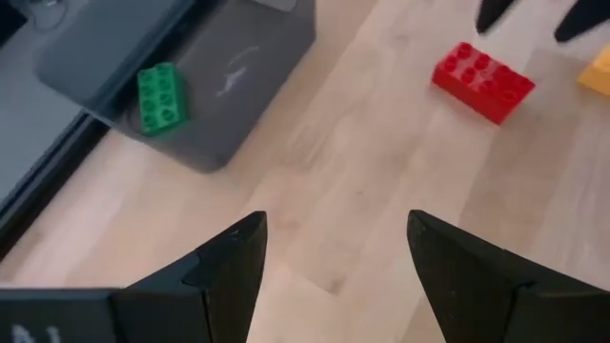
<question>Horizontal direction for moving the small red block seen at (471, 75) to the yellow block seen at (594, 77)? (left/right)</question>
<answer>right</answer>
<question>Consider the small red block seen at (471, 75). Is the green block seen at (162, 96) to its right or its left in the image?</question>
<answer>left</answer>
